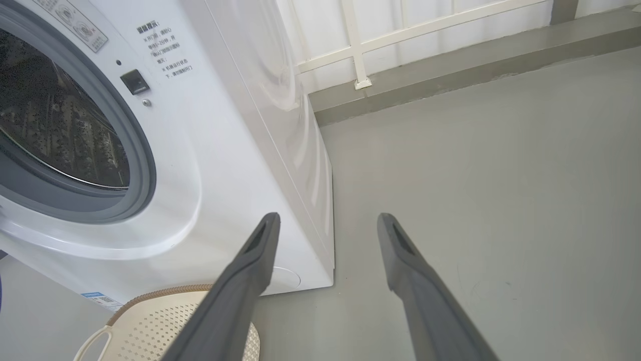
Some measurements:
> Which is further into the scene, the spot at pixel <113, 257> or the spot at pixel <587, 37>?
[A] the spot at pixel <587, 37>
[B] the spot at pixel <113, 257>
A
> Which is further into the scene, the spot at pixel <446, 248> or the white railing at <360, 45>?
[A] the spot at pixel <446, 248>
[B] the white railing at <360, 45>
B
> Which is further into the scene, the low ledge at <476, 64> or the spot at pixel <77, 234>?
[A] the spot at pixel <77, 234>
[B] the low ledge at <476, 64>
B
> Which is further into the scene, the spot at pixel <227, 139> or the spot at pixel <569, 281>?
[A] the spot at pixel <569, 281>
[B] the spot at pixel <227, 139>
A
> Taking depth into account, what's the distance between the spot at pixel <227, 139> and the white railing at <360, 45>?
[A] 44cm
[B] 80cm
B
